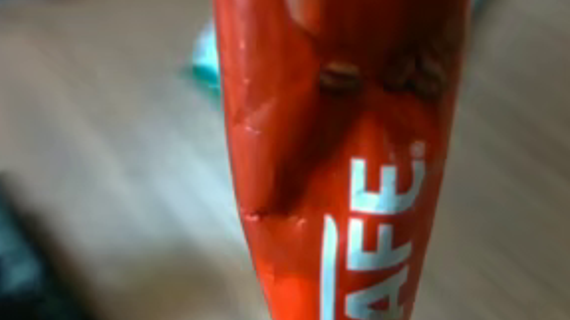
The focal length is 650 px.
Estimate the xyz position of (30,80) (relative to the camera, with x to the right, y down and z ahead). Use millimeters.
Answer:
(-195, -62, 517)

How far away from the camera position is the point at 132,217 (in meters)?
0.449

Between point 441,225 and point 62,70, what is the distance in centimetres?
31.6

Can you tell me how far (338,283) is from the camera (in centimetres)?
6.8

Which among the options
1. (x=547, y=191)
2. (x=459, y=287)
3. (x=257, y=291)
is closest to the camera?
(x=547, y=191)

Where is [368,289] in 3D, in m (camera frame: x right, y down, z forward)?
(0.009, 0.014, 0.067)

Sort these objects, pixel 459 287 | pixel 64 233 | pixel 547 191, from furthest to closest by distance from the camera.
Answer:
pixel 64 233 → pixel 459 287 → pixel 547 191

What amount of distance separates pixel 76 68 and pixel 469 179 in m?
0.309

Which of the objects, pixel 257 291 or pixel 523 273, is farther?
pixel 257 291

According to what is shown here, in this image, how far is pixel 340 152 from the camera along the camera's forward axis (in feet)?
0.207

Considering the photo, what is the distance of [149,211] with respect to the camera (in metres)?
0.438

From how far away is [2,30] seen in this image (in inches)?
21.26

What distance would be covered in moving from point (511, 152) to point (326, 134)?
249 mm

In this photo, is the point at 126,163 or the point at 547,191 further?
the point at 126,163

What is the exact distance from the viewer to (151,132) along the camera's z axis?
43.5cm

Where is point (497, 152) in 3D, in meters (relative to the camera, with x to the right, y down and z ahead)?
(0.100, -0.004, 0.294)

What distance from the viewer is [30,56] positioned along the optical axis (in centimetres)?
51.6

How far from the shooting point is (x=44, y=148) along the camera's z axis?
50.7 centimetres

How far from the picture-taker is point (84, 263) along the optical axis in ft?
1.575

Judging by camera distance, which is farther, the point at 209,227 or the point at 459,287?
the point at 209,227

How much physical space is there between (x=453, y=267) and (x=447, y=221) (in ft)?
0.073

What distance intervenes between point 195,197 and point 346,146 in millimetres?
356
